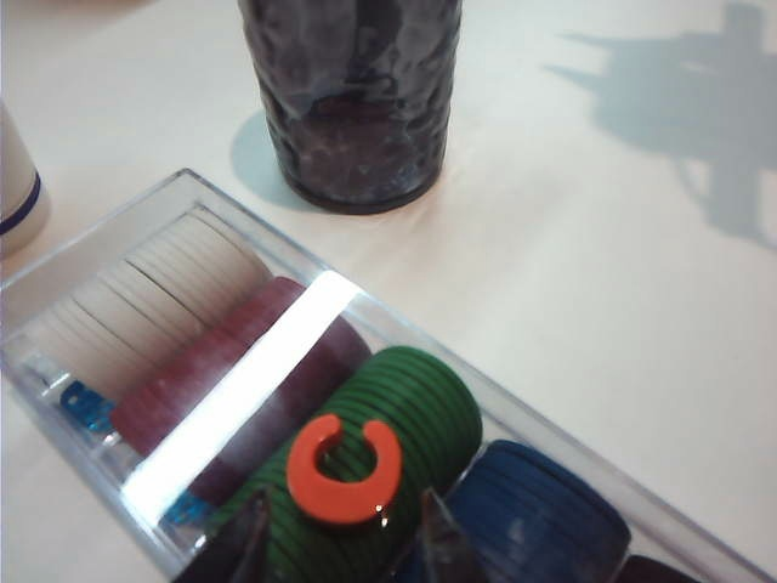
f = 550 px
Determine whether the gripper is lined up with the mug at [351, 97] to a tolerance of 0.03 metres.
no

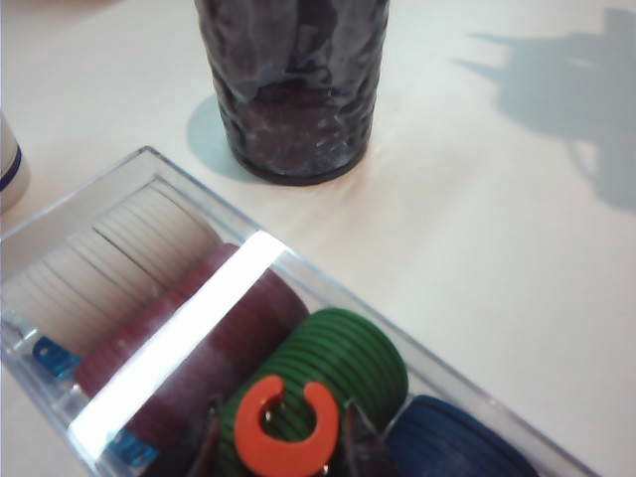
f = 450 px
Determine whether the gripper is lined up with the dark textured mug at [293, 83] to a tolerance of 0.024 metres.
no

